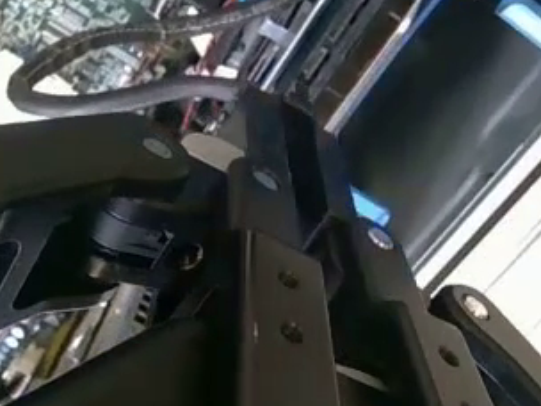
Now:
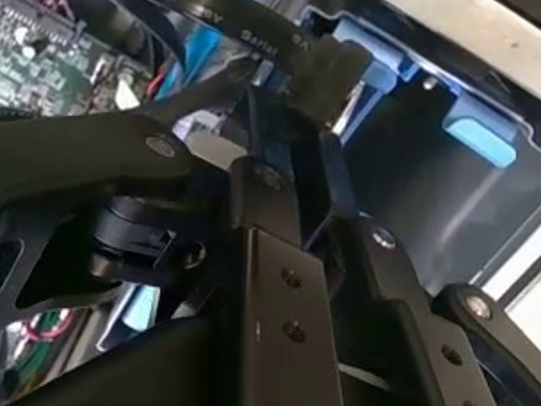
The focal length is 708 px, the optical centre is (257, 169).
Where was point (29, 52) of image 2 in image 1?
out of view
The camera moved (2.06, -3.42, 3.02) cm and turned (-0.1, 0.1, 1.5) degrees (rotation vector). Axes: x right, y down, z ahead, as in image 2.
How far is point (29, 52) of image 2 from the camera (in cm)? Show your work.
Same point in image 1: out of view, so can't triangulate
Depth by eye ~ 29.6 cm
